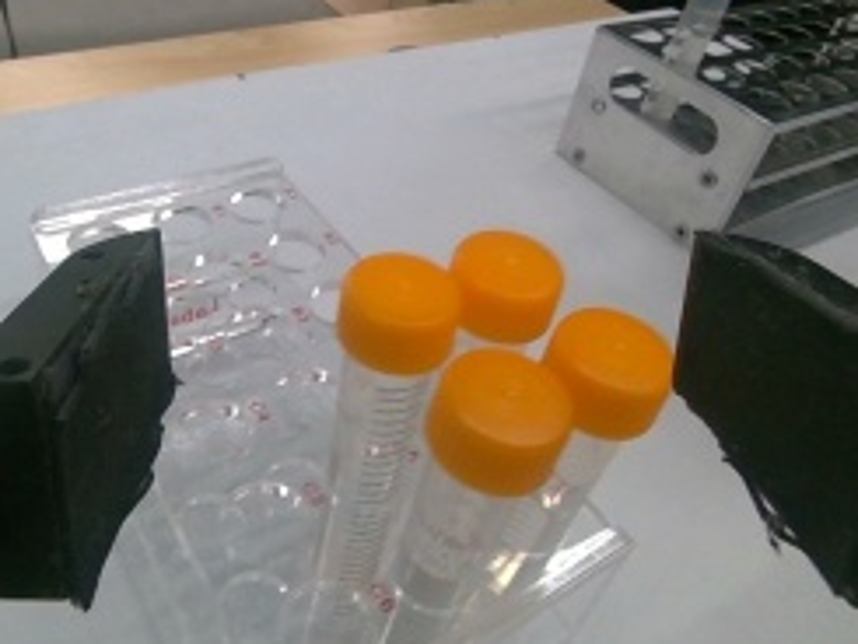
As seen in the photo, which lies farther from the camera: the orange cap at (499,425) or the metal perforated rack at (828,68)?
metal perforated rack
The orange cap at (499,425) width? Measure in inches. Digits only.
0.7
